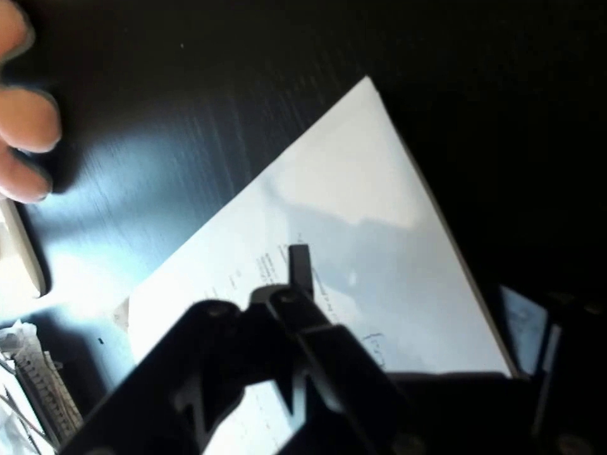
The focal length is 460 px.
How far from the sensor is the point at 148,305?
31.4 cm

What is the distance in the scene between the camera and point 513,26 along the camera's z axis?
0.124 meters

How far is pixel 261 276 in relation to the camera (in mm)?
228

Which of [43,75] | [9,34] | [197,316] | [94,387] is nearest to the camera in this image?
[197,316]

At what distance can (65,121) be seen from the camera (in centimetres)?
29.3

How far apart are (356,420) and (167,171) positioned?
0.199 meters

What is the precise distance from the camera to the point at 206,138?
0.712 ft

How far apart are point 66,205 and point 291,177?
222 millimetres

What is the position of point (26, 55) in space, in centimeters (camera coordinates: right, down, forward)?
(-17.6, -10.9, 29.2)

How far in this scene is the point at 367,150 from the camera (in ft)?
0.543

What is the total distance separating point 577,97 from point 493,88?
21 millimetres

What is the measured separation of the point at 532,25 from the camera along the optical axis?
0.121 m

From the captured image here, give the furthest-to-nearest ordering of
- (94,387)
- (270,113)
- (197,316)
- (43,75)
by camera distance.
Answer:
(94,387)
(43,75)
(270,113)
(197,316)

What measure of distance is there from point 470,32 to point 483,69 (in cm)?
1.1

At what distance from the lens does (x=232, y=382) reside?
0.383 ft

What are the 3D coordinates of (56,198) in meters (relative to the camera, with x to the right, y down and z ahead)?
(-0.184, -0.021, 0.344)

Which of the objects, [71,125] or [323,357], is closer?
[323,357]

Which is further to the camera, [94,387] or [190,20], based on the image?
[94,387]

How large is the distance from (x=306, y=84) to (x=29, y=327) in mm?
423

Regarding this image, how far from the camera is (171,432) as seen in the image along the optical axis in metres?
0.081

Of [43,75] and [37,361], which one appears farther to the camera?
[37,361]

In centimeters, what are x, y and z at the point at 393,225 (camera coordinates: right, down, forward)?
(3.3, -0.1, 16.9)
